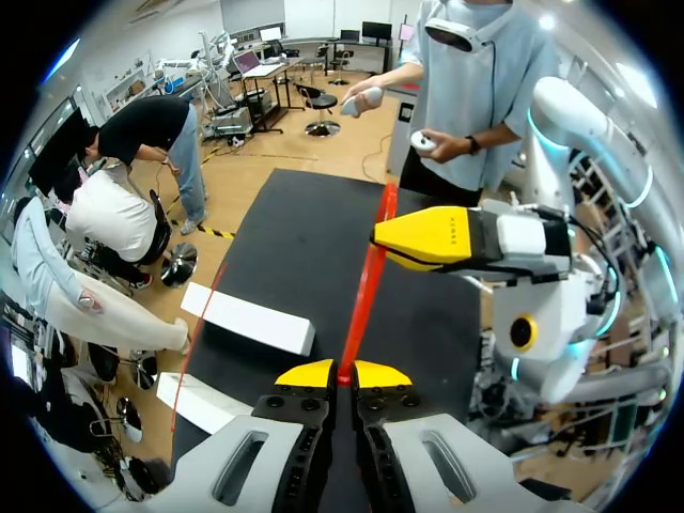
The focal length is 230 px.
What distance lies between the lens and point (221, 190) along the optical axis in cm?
170.1

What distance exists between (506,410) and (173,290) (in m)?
2.211

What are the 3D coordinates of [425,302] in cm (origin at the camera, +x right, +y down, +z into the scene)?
(18.9, 9.3, 51.5)

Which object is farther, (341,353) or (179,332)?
(179,332)

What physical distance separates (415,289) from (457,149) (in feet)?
1.222

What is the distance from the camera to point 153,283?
4.291 ft

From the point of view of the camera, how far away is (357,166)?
1825mm

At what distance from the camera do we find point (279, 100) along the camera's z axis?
2254 mm

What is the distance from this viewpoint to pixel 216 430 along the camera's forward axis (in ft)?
0.899

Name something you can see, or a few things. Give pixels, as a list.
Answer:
- tape (366, 290)

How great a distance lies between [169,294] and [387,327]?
1606mm

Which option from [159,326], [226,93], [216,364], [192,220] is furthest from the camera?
[226,93]

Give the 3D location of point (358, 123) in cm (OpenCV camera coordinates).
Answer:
(13.0, -158.6, 219.8)

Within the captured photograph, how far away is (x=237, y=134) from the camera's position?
2008 millimetres

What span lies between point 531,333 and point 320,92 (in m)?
2.114

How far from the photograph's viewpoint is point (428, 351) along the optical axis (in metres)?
0.463

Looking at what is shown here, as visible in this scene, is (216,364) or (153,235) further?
(153,235)

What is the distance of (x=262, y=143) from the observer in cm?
201.5
